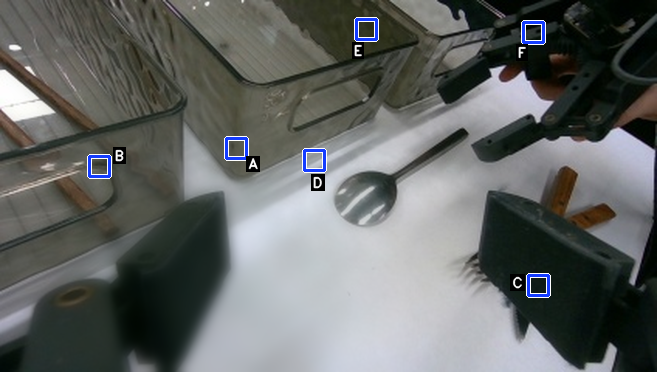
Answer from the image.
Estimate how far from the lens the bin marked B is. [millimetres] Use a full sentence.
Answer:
From the lens, the bin marked B is about 129 millimeters away.
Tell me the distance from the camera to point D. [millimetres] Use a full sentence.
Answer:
From where the picture was taken, point D is about 248 millimeters away.
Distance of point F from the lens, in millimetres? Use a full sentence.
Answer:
The image puts point F at a depth of 235 millimeters.
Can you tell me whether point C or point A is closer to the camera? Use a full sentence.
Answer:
Between point A and point C, the nearer to the camera turns out to be point C.
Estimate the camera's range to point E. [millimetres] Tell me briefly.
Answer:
Point E appears at a camera distance of 284 millimeters.
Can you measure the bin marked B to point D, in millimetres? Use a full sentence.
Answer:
Point D lies at a distance from the bin marked B of about 142 millimeters.
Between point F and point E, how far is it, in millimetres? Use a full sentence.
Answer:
In the real scene, point E and point F are separated by 126 millimeters, point to point.
